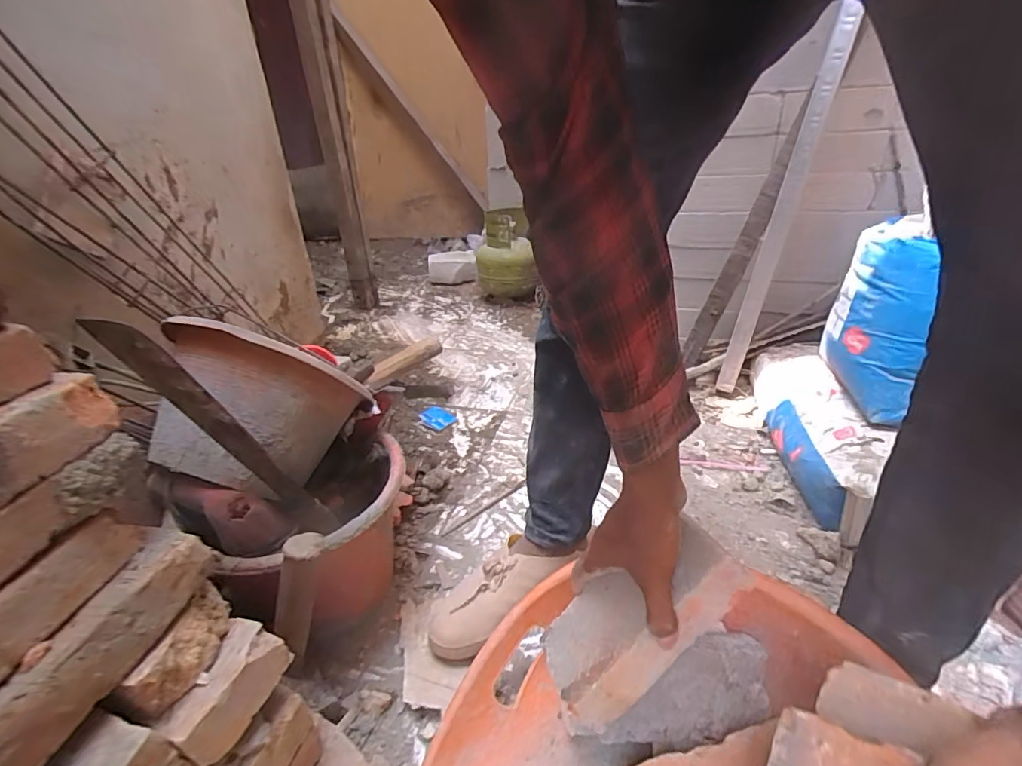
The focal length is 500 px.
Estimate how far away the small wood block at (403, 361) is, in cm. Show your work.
Edge pixels: (364, 384), (438, 340)
True size ≈ 12.9 cm
Apparent size = √((438 − 364)² + (384 − 340)²) = 86 px
Distance = focal length × true size / apparent size = 500 × 12.9 / 86 = 75.0 cm
